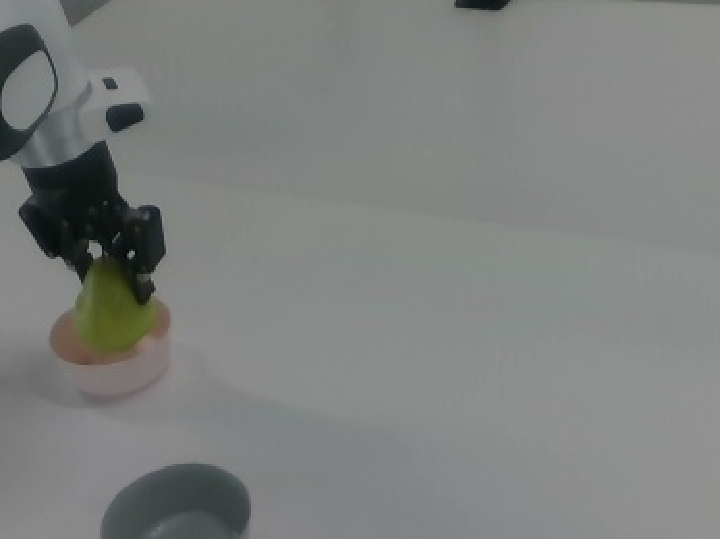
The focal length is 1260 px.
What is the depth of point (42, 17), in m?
0.974
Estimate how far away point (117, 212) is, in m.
1.095
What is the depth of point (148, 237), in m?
1.099
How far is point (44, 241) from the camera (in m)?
1.162
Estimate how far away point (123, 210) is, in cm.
109.9
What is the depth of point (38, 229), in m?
1.153
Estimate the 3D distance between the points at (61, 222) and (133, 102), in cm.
14.4
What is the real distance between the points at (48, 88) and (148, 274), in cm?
24.4
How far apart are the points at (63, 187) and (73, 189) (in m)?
0.009
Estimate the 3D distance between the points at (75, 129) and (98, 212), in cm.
9.6
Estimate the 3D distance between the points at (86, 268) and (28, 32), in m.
0.291
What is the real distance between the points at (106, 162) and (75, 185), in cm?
3.7
